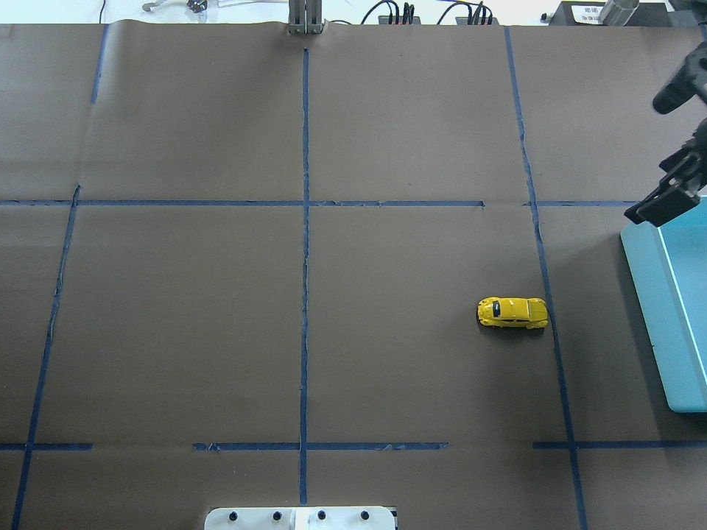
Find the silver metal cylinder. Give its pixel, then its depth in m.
(613, 12), 1.077 m
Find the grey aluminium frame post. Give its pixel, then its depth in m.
(305, 17), 0.991 m
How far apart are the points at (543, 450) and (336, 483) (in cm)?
30.9
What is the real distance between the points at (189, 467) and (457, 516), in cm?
38.8
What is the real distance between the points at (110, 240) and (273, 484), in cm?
47.5
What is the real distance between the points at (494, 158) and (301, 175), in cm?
35.2
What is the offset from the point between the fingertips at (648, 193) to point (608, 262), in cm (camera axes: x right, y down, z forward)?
7.3, 8.6, 21.7
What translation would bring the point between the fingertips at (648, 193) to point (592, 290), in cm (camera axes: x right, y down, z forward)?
3.9, 13.2, 20.4
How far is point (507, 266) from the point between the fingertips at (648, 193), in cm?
25.3
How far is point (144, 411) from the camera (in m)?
0.771
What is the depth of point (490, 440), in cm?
76.2
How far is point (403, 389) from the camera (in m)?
0.788
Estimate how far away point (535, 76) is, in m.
0.994
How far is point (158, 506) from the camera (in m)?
0.728
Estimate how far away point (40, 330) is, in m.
0.818
